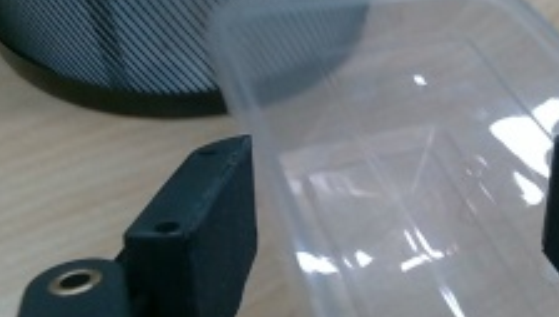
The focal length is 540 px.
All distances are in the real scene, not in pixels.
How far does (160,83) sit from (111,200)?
0.164 ft

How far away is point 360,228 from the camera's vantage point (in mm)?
197

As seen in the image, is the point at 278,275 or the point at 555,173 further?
the point at 278,275

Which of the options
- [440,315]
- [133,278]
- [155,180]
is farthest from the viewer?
[155,180]

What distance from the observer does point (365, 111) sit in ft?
0.759

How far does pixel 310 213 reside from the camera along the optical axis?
201 mm

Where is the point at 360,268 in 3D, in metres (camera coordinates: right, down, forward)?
(0.028, 0.038, 0.186)

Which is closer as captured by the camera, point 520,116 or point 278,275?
point 278,275

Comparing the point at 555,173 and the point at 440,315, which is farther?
the point at 440,315

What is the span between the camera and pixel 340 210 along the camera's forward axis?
202mm

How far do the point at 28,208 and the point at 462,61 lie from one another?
0.183 metres

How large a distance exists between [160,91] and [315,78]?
6.3cm

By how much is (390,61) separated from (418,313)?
0.369ft

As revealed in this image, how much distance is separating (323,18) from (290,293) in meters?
0.102

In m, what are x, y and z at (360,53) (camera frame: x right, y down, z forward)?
(0.035, -0.045, 0.230)

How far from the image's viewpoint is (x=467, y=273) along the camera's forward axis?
18.6 cm

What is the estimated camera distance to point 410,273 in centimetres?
18.6

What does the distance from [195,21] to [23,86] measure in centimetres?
8.8

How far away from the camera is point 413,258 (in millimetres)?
189

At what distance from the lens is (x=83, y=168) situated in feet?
0.696

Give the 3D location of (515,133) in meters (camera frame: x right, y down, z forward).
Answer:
(0.101, -0.011, 0.222)

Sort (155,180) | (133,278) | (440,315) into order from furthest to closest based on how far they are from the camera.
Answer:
(155,180)
(440,315)
(133,278)

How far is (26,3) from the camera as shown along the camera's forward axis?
205mm
